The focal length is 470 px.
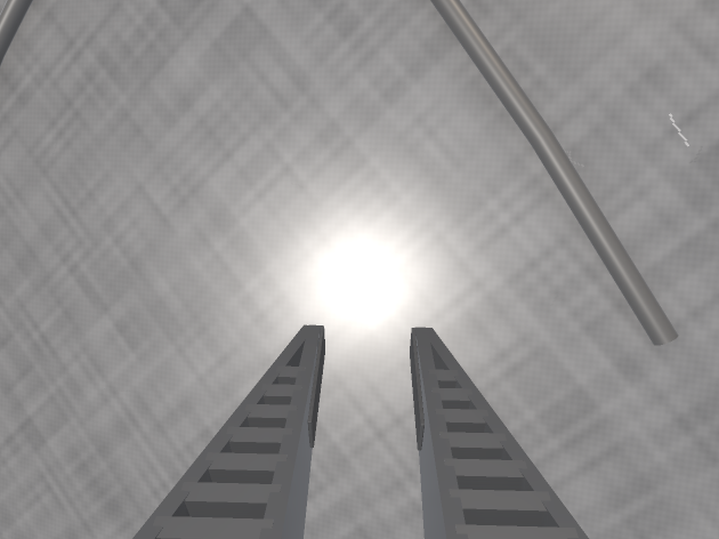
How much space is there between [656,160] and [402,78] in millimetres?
52

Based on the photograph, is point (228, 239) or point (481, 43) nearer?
point (481, 43)

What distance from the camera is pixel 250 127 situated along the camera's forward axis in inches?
4.38

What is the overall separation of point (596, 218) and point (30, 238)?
14.1cm

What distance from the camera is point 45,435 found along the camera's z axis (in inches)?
5.24

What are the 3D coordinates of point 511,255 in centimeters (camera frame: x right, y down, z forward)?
(3.1, -0.3, 9.7)

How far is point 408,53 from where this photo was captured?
10.1 centimetres

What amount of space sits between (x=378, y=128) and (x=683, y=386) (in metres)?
0.08

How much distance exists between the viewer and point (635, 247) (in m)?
0.09

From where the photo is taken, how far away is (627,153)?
0.09 meters

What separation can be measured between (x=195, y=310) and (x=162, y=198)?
2.9cm

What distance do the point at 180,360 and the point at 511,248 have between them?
3.31 inches

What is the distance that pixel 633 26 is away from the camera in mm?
89

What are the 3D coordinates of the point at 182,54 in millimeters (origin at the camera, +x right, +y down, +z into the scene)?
(-43, -52, 115)

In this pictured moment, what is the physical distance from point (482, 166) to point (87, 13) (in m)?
0.11

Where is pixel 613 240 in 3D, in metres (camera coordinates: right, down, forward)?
(0.047, -0.005, 0.088)

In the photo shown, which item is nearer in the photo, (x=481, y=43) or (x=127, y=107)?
(x=481, y=43)

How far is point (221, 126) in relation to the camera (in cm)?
11.3

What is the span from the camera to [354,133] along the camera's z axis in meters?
0.10

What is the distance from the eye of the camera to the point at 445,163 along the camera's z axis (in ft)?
0.33
